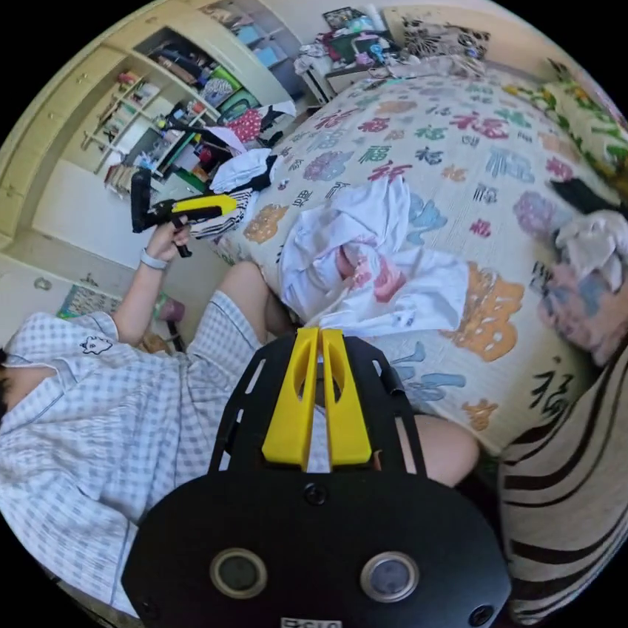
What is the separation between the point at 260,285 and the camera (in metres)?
0.549

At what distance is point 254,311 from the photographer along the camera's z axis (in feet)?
1.686

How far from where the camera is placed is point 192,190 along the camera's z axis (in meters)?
1.709

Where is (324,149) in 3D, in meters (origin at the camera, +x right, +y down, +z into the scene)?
(0.030, -0.577, 0.610)

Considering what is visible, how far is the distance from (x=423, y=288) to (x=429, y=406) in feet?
0.649

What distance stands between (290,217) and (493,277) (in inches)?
20.28

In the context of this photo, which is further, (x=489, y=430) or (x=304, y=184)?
(x=304, y=184)

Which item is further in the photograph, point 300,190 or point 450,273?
point 300,190

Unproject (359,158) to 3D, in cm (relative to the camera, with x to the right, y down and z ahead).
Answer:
(12.5, -45.4, 50.9)

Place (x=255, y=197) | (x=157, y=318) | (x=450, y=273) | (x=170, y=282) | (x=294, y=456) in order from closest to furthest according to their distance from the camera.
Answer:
(x=294, y=456) < (x=450, y=273) < (x=255, y=197) < (x=157, y=318) < (x=170, y=282)

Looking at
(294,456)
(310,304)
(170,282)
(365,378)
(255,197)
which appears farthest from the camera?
(170,282)

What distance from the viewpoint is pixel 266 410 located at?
0.070 m

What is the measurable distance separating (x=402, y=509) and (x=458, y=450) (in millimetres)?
301

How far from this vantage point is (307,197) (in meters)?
0.556

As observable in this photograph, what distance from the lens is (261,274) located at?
0.567 metres

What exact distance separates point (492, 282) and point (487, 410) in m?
0.206

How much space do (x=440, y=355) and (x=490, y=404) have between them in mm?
113

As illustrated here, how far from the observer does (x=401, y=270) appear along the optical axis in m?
0.355

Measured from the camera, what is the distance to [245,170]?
648 millimetres

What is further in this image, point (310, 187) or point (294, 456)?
point (310, 187)

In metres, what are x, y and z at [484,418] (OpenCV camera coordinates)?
(0.258, 0.151, 0.224)

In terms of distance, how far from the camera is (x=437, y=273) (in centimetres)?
32.2

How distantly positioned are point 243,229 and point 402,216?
0.514 m
